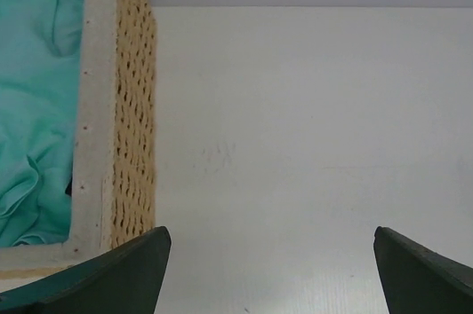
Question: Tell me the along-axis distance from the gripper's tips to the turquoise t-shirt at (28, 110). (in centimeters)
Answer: About 21cm

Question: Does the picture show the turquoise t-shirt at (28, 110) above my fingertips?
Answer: Yes

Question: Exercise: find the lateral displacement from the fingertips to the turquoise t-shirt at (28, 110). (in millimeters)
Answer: 251mm left

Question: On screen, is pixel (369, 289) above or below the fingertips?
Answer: Below

